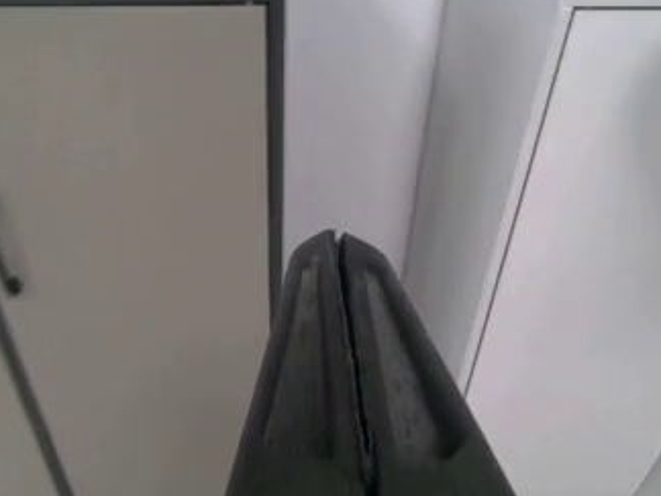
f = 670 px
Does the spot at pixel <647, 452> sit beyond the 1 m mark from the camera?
No.

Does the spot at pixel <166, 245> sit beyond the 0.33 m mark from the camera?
Yes.

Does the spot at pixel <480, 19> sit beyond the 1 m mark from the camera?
No.

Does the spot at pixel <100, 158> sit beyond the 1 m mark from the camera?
No.

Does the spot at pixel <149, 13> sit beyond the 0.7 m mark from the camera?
No.

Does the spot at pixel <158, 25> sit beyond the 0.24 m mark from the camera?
Yes.

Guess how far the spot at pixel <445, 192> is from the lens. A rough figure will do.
Roughly 0.69 m.

